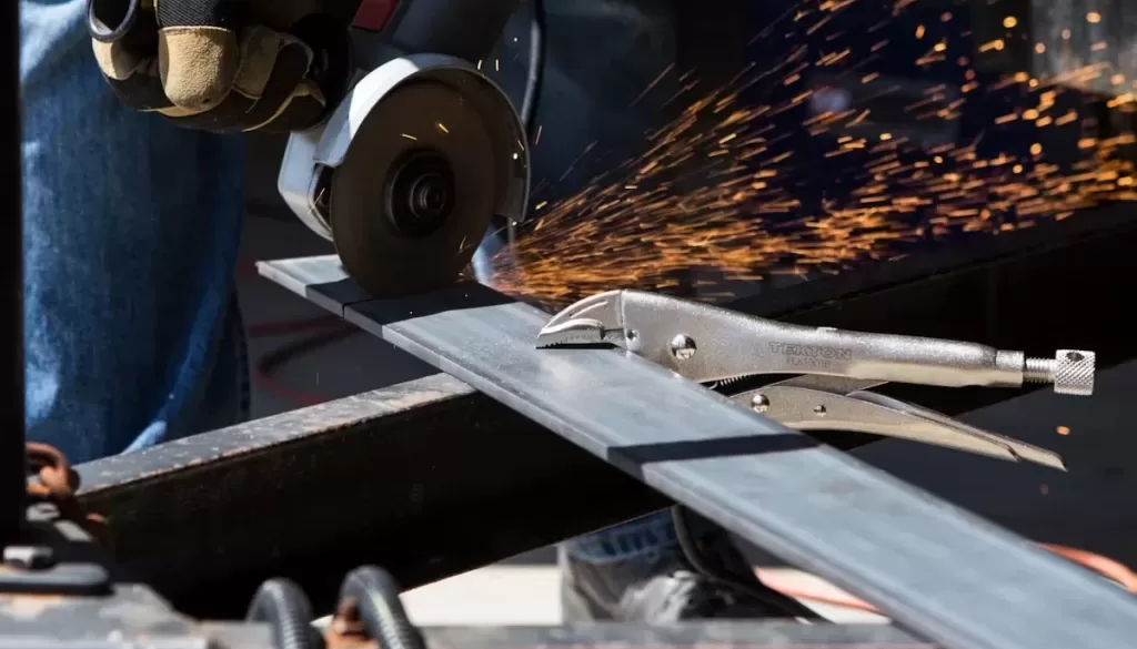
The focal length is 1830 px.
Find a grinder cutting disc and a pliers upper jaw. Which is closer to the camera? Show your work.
Grinder cutting disc: at (413, 190), depth ≈ 91.1 cm
Pliers upper jaw: at (586, 323), depth ≈ 82.7 cm
Compare the depths: 82.7 < 91.1
Closer: pliers upper jaw
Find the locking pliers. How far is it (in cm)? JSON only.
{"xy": [818, 367], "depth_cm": 80.4}
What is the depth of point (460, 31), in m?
0.897
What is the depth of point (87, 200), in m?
1.035
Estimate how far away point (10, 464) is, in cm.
64.0
